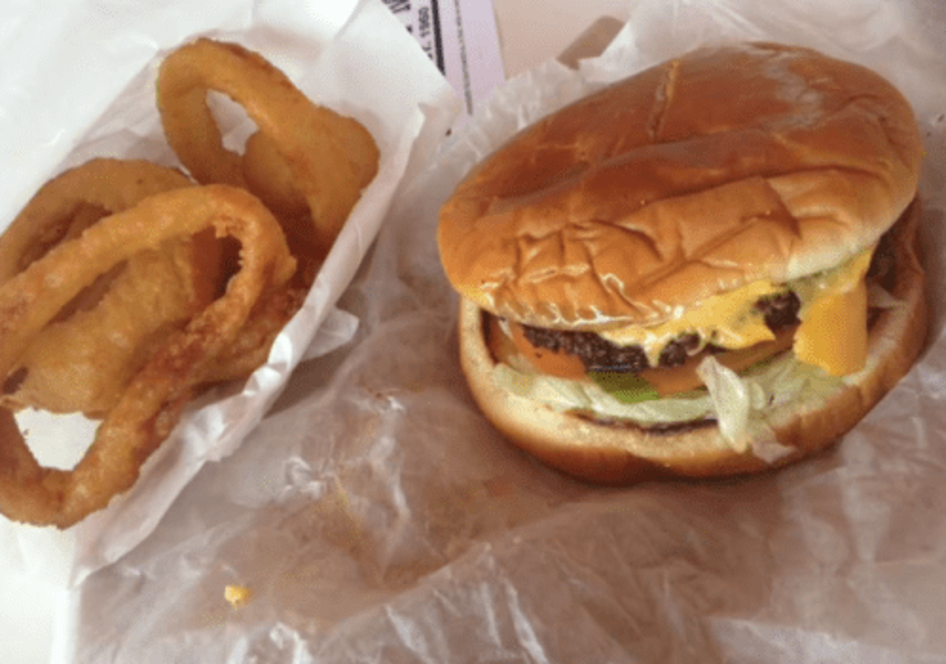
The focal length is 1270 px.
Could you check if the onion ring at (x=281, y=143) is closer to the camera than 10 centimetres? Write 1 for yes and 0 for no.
0
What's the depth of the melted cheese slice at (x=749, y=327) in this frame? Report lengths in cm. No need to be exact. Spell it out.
twenty-eight centimetres
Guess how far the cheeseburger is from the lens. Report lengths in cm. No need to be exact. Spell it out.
twenty-seven centimetres
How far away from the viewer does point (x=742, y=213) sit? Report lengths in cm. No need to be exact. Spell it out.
twenty-seven centimetres
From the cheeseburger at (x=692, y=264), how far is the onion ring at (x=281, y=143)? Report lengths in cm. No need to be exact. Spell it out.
twelve centimetres
